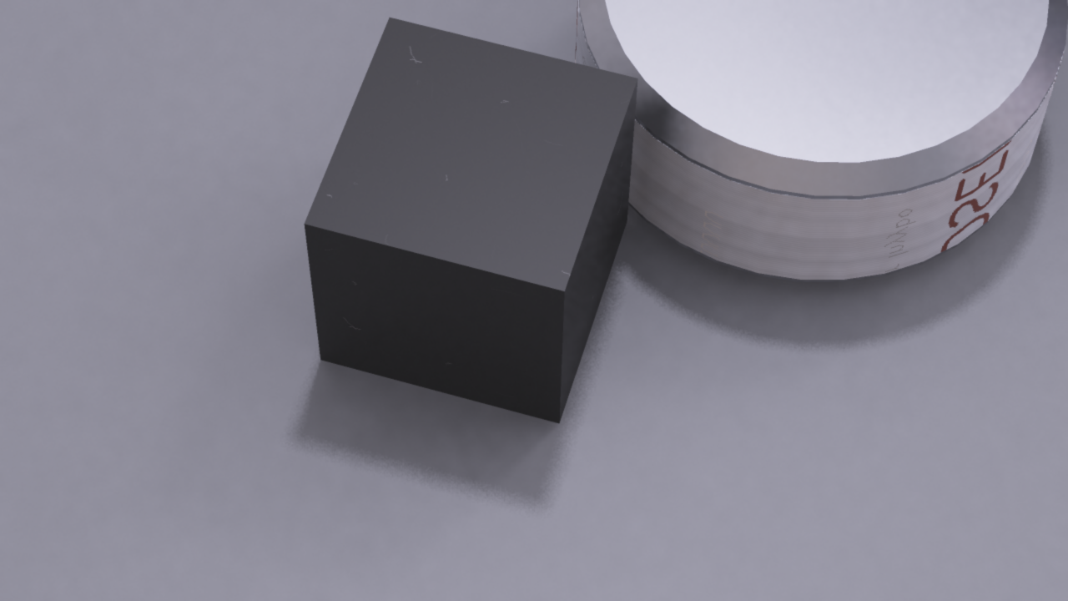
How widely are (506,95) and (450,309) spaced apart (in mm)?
36

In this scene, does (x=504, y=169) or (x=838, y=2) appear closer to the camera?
(x=504, y=169)

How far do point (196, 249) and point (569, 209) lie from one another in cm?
8.0

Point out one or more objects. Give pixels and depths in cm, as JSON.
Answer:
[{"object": "cube", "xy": [471, 218], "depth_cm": 41.0}]

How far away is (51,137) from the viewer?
470 mm

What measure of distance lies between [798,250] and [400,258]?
74 mm

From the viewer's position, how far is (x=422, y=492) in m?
0.433

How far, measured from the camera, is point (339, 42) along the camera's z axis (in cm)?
48.1

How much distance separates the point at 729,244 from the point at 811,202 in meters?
0.022

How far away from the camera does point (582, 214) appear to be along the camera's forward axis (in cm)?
41.1

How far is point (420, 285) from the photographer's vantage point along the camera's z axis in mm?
414

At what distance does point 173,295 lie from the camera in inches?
17.81

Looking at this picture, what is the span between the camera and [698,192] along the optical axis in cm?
43.7

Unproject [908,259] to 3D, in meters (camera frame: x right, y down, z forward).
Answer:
(0.065, -0.007, 0.449)

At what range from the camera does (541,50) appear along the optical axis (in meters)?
0.481

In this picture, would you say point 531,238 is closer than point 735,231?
Yes

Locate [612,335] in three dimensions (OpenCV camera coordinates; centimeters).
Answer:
(1.4, 0.6, 44.9)

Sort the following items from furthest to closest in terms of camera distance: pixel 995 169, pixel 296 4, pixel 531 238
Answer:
1. pixel 296 4
2. pixel 995 169
3. pixel 531 238
